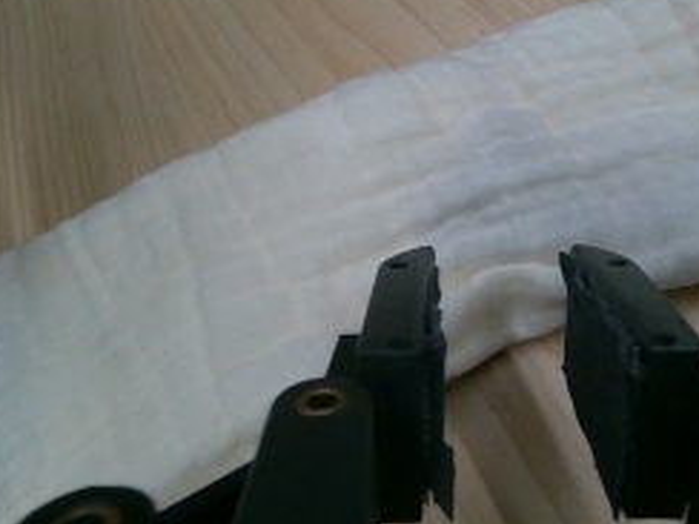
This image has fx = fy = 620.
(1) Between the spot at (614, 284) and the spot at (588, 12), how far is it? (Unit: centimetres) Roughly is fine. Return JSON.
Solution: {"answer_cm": 10}
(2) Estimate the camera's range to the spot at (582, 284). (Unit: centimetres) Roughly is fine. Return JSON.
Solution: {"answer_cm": 8}
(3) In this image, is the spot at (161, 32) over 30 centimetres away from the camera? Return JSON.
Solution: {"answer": false}
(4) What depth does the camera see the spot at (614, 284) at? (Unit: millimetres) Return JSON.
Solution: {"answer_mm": 78}
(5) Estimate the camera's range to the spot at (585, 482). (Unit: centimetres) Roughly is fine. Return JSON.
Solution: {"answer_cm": 11}
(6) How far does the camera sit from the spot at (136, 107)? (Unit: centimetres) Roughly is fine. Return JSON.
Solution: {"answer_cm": 17}
